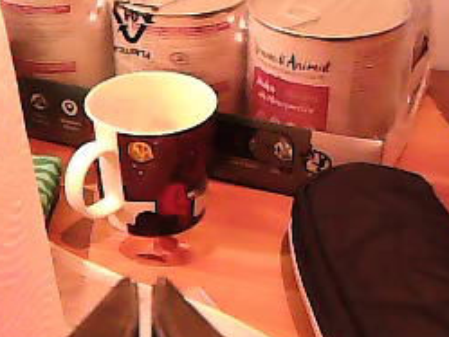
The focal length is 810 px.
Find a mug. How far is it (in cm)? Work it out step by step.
Location: (152, 118)
Edges: (129, 232), (151, 72)
Apparent size = sqrt((151 - 129)^2 + (232 - 72)^2) = 162 px
True size ≈ 10.7 cm
Distance from the camera = focal length * true size / apparent size = 810 * 10.7 / 162 = 53.5 cm
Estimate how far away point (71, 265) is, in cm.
49.6
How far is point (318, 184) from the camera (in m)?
0.48
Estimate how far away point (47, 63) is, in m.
0.60
